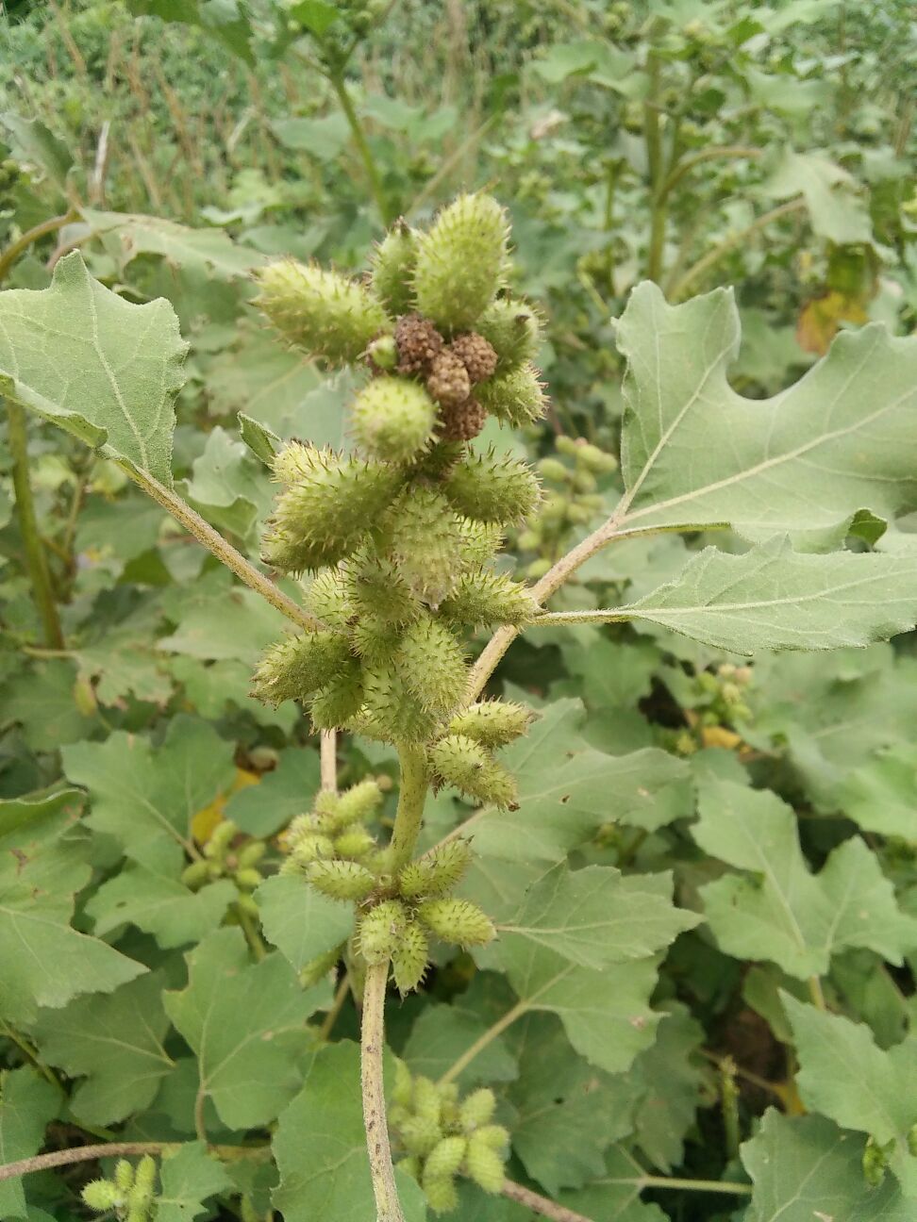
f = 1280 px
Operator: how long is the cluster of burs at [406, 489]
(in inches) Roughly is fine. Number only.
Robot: 4
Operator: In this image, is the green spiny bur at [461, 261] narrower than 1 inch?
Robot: Yes.
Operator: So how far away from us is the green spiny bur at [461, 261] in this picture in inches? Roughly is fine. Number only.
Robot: 8
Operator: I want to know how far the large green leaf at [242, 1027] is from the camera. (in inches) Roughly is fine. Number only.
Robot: 11
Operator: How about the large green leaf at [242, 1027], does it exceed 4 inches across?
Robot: No.
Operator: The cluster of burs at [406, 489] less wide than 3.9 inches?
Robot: Yes.
